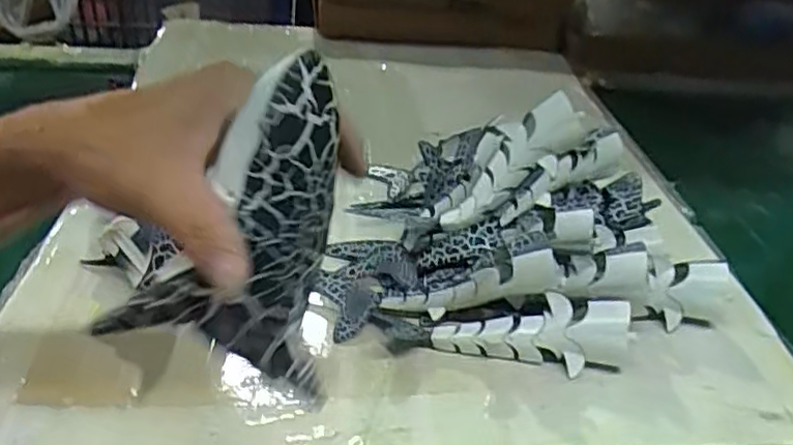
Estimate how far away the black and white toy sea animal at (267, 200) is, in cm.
31.0
